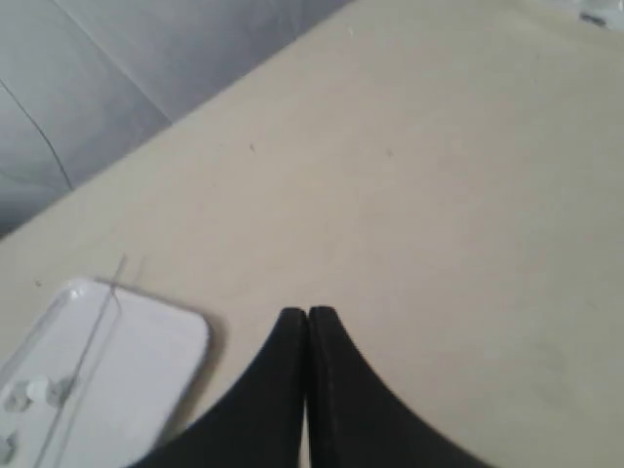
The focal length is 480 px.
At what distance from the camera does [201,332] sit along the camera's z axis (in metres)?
0.365

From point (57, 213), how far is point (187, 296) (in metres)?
0.399

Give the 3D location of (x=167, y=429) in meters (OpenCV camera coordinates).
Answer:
(-0.097, 0.145, 0.327)

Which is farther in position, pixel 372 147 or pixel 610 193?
pixel 372 147

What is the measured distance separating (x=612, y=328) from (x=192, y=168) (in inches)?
17.86

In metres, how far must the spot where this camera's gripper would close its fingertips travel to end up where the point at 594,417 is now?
0.159

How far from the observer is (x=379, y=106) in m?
0.444

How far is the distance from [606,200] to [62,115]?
0.770 metres

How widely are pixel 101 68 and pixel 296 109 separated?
0.381 metres

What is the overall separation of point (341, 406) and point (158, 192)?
535mm

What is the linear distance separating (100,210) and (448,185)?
1.542ft

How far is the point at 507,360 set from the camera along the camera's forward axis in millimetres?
242

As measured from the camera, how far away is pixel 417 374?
26.0 cm

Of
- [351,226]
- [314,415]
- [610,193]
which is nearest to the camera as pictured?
[314,415]

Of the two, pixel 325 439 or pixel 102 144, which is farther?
pixel 102 144

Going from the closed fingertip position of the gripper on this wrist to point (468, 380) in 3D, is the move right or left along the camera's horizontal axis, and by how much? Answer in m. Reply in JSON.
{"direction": "right", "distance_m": 0.080}

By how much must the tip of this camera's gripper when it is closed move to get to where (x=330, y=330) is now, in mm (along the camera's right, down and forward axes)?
(5, -7, -18)

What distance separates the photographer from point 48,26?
68.3 centimetres

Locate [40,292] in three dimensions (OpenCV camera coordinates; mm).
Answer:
(-313, 91, 562)

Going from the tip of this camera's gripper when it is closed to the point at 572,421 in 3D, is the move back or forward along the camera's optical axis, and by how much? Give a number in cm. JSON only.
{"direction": "forward", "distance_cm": 9.0}

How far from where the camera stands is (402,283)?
1.000 feet

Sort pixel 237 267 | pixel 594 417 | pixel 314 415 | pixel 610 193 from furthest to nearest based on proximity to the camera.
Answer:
pixel 237 267, pixel 610 193, pixel 594 417, pixel 314 415

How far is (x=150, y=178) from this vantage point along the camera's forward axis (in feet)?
2.003

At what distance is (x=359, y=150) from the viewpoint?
1.371 ft

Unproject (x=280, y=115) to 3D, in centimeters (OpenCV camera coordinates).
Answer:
(-3.4, -10.9, 53.6)

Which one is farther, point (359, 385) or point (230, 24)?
point (230, 24)

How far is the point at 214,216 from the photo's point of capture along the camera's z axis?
0.471 m
